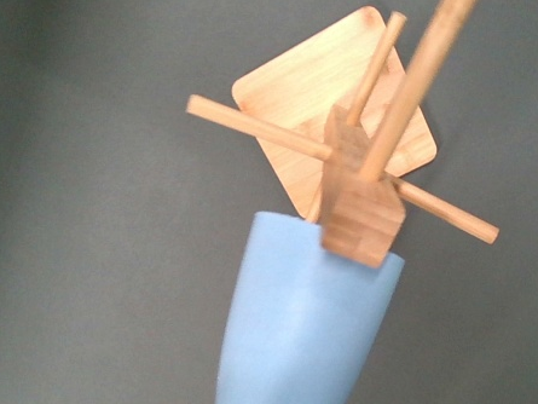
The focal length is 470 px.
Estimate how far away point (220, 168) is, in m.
0.508
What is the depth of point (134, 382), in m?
0.633
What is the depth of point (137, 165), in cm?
51.0
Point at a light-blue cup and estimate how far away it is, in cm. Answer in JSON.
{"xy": [310, 305], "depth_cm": 19.7}
